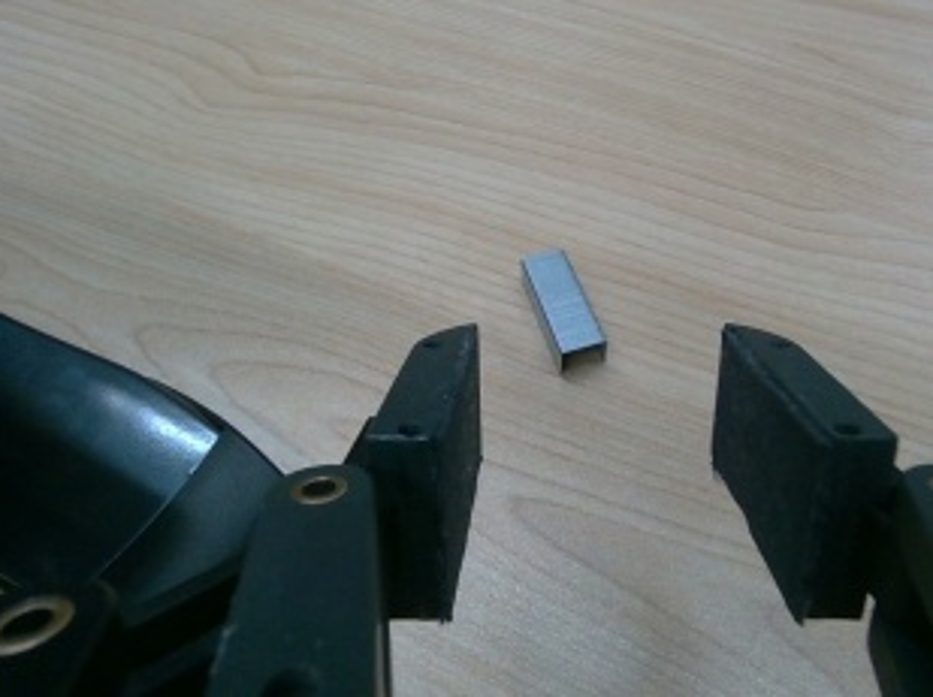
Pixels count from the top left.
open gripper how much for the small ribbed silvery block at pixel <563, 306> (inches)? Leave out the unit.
0.5
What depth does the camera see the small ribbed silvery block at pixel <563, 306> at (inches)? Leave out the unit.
6.8
